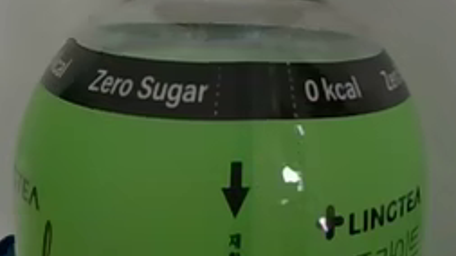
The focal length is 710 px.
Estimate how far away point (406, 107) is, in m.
0.102
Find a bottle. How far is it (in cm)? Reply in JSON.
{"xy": [218, 228], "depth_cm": 8.3}
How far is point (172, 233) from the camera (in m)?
0.083
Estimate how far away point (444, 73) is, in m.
0.137
